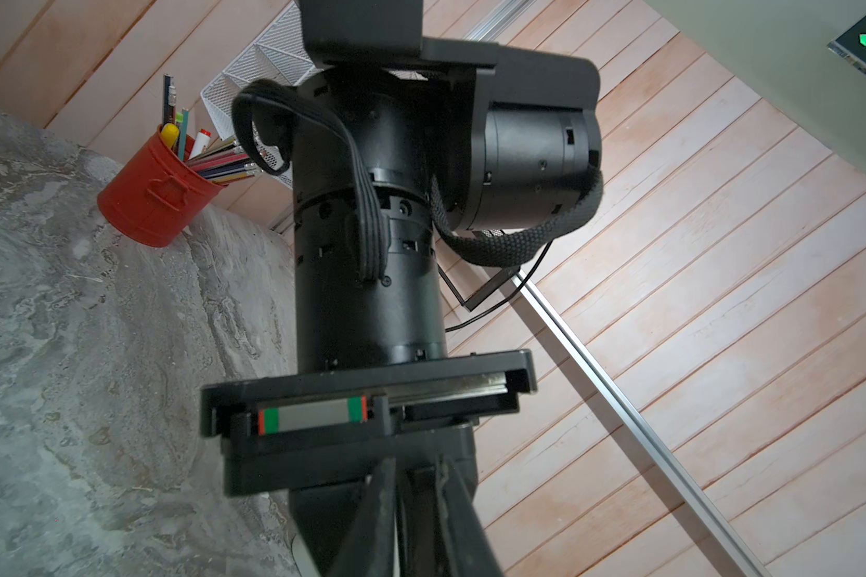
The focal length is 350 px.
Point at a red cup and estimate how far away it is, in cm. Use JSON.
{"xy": [155, 195], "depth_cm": 42.2}
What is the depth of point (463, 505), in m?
0.07
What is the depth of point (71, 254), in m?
0.36
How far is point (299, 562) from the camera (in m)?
0.35
